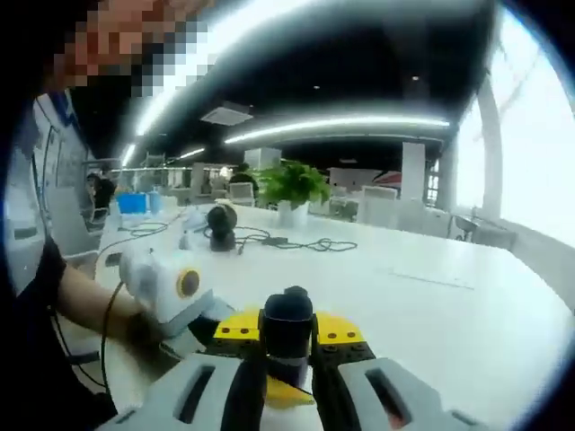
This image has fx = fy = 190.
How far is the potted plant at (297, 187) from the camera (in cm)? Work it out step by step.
Actual size ≈ 24.7 cm
Edges: (275, 202), (320, 173)
Size in the image = √((320 − 275)² + (202 − 173)²) = 54 px
Distance from the camera = focal length × actual size / size in the image = 190 × 24.7 / 54 = 86.9 cm
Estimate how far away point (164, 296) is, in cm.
12.1
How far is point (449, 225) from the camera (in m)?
1.931
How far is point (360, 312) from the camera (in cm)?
29.6
